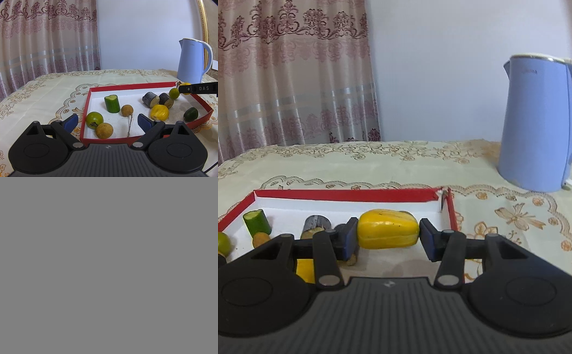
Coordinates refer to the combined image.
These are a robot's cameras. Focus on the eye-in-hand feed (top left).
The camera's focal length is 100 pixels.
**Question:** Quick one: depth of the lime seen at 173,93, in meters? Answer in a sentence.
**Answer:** The camera is separated from the lime seen at 173,93 by 0.264 meters.

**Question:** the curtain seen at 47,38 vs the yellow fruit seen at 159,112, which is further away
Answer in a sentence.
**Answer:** In this photo, of the curtain seen at 47,38 and the yellow fruit seen at 159,112, the more distant one is the curtain.

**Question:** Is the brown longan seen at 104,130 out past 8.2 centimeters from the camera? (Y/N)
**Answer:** Y.

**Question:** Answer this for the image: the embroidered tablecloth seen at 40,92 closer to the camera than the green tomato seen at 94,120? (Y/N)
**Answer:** N.

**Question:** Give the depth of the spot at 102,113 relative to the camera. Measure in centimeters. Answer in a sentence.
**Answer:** The distance from the camera to the spot at 102,113 is 24.2 centimeters.

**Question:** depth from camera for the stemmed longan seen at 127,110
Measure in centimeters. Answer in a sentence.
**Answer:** Measured from the camera, the stemmed longan seen at 127,110 is 21.4 centimeters away.

